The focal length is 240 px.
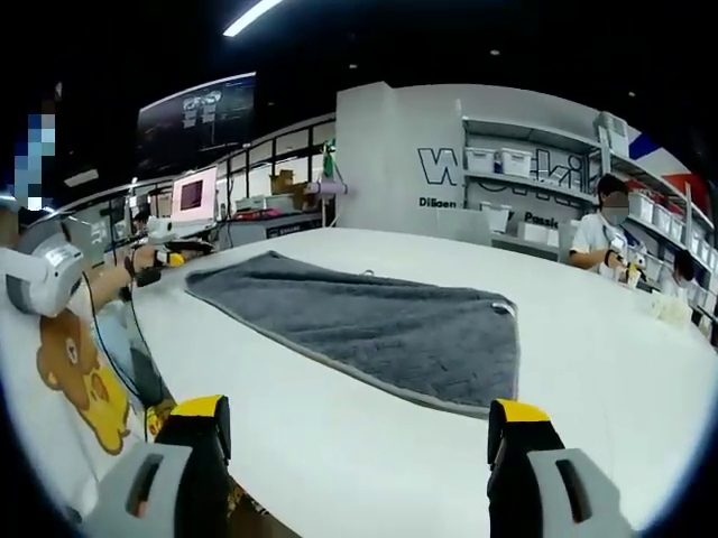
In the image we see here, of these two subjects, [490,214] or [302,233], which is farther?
[490,214]

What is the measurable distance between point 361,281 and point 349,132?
2.959m

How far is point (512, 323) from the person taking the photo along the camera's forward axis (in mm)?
332

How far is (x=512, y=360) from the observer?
0.804ft

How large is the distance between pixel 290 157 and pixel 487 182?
364.4 cm

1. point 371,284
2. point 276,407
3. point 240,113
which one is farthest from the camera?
point 240,113

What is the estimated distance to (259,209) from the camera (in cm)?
288.0

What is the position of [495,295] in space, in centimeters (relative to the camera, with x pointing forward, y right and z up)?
(42.9, 27.6, -1.4)

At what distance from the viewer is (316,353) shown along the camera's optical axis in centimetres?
28.7

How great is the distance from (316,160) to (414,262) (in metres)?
3.814

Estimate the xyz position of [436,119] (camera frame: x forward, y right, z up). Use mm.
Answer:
(2193, 917, 2044)

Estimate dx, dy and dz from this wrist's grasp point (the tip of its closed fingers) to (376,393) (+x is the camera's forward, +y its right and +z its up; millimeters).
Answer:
(104, 5, -57)

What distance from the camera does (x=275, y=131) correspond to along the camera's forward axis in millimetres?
3857

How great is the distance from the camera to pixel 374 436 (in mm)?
181

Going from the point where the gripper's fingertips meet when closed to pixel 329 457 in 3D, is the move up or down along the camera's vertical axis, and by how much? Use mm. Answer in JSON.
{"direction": "down", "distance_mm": 86}

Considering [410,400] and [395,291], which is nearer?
[410,400]

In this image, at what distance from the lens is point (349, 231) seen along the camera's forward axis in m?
1.312

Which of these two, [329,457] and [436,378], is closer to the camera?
[329,457]

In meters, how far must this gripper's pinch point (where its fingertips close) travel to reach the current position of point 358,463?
0.094

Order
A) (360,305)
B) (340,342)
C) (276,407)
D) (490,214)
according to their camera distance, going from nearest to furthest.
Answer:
(276,407) → (340,342) → (360,305) → (490,214)

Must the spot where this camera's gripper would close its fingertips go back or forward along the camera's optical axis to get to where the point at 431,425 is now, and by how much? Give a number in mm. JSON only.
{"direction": "forward", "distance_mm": 61}

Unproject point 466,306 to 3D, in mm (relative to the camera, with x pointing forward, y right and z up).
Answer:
(395, 190, -33)

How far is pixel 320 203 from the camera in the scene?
2.955m

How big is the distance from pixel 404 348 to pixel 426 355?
3.2 centimetres

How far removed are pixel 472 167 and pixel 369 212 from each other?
1.444 meters

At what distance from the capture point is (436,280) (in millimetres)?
553

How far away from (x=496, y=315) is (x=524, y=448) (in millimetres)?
348
